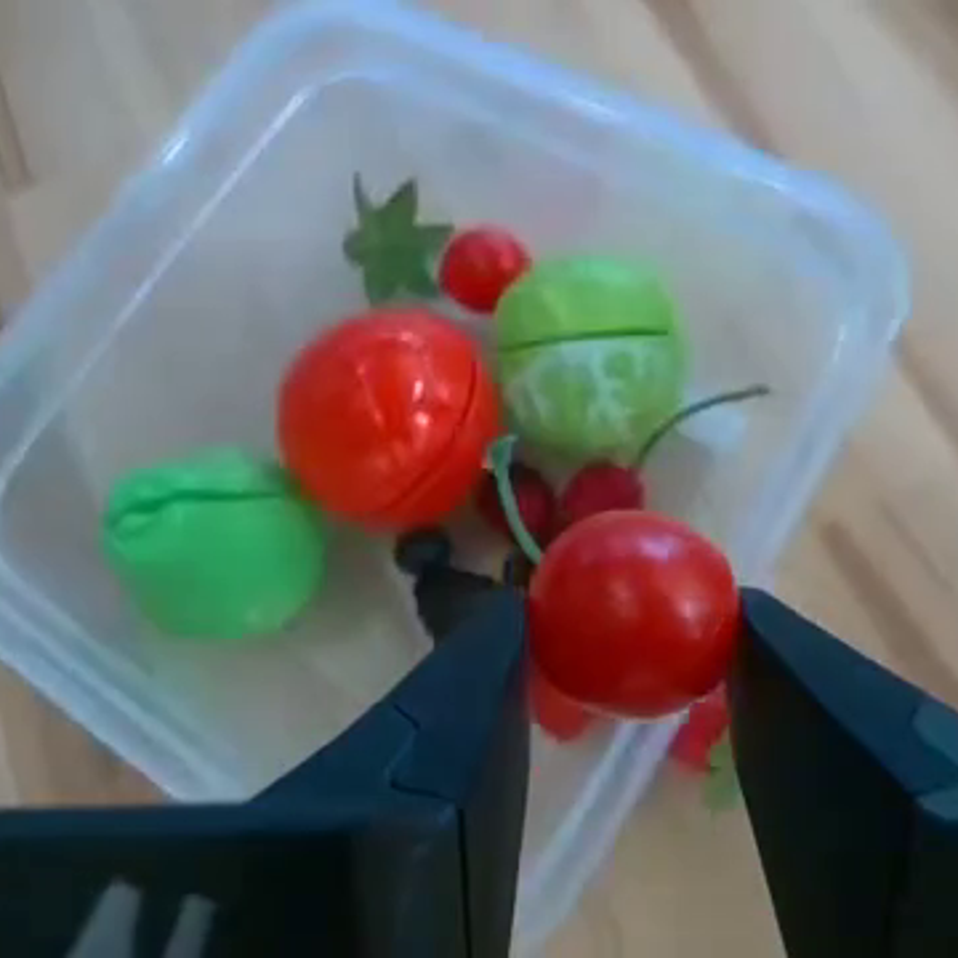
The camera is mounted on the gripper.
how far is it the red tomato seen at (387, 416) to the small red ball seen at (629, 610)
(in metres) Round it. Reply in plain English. Straight line: 0.13 m.
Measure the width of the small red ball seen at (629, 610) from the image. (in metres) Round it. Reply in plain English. Just about 0.02 m.
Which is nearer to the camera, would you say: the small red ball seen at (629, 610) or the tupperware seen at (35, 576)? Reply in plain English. The small red ball is closer.
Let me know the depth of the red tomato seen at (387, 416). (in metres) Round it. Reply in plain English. The red tomato seen at (387, 416) sits about 0.21 m away.
